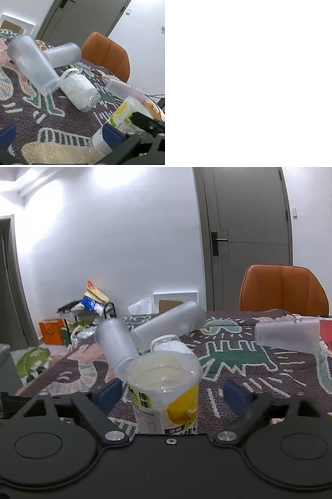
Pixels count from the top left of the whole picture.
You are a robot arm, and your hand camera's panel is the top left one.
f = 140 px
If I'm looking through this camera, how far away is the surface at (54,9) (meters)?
1.57 m
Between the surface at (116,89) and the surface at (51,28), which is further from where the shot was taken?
The surface at (51,28)
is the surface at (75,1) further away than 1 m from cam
Yes
